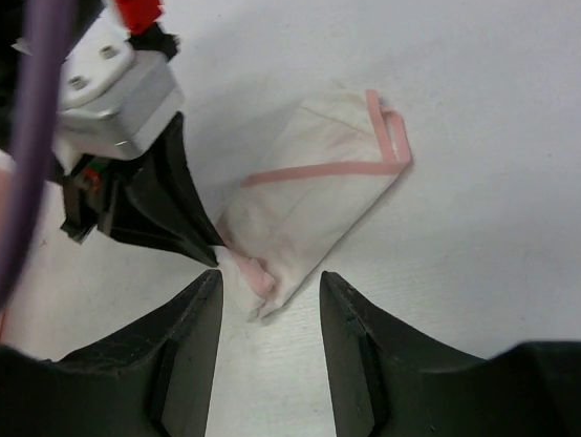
Tell me how far into the scene point 143,194 sits, measured from the camera. Tell me briefly.
Close to 22.0 centimetres.
Order point 248,337 and point 349,47 by distance to the camera: which is closest? Tell me briefly.
Point 248,337, by the look of it.
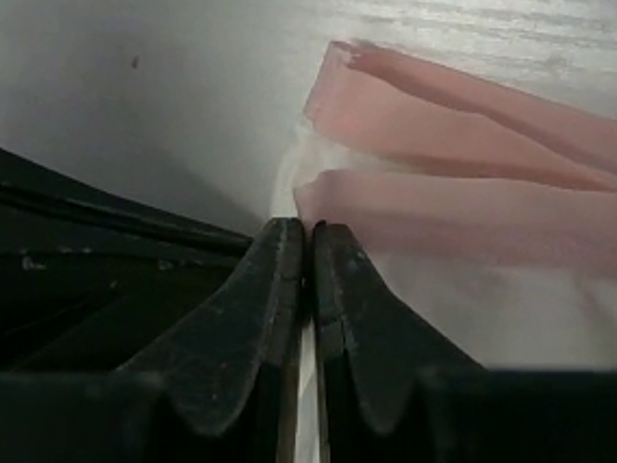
Tell me how far into the scene point 11,198 sits, measured from the camera. Tell me briefly.
Close to 15.6 centimetres.
